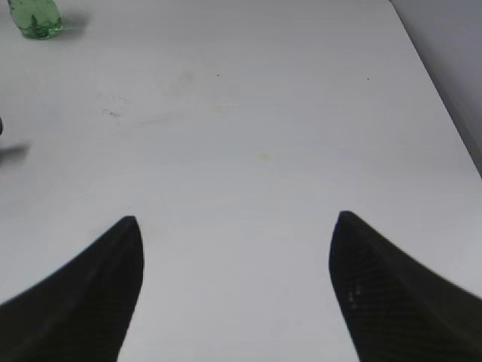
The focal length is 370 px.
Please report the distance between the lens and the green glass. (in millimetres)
around 488 mm

